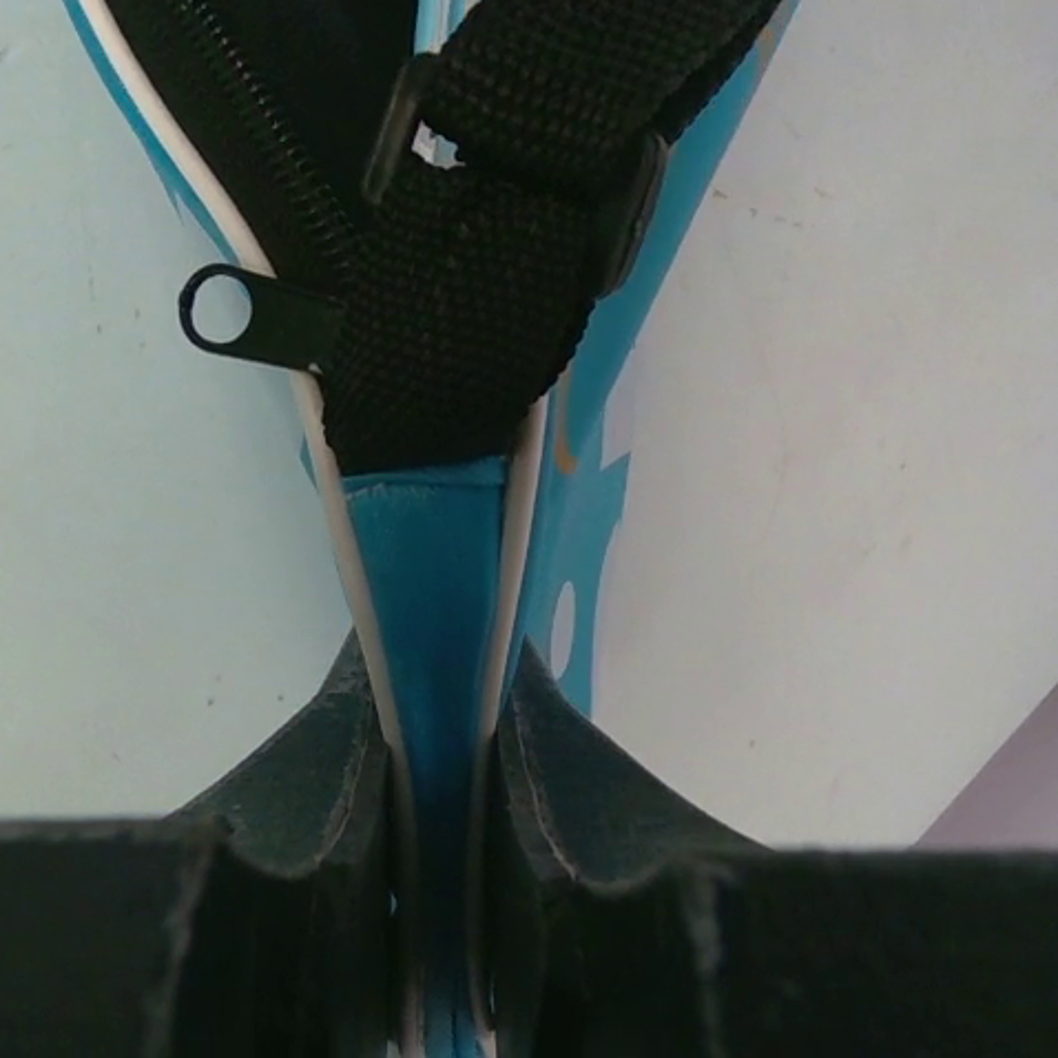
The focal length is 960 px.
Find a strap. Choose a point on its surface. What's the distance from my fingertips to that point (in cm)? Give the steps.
Where the fingertips would meet: at (445, 635), depth: about 14.9 cm
Strap: at (561, 89), depth: about 8.6 cm
Ahead = object depth - fingertip depth = 8.6 - 14.9 = -6.3 cm
Right of the fingertips: about 1.1 cm
Down from the fingertips: about -5.7 cm
Total distance = sqrt(ahead^2 + right^2 + down^2) = sqrt((-6.3)^2 + 1.1^2 + (-5.7)^2) = 8.6 cm
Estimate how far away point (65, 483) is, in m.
0.244
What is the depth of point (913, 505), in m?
0.459
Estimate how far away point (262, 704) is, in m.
0.286
